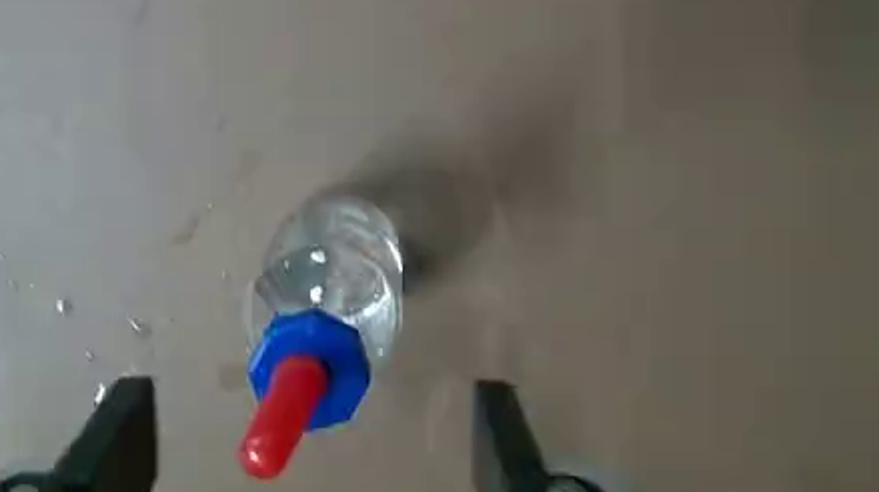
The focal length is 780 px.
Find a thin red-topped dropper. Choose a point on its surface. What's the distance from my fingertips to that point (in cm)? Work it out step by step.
Where the fingertips would meet: at (318, 406), depth: about 15.6 cm
Thin red-topped dropper: at (299, 383), depth: about 21.2 cm
Forward = object depth - fingertip depth = 21.2 - 15.6 = 5.6 cm
Right of the fingertips: about -0.8 cm
Down from the fingertips: about 1.3 cm
Distance = sqrt(forward^2 + right^2 + down^2) = sqrt(5.6^2 + (-0.8)^2 + 1.3^2) = 5.8 cm
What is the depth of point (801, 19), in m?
0.305
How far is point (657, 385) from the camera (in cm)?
33.8
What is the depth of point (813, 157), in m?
0.316
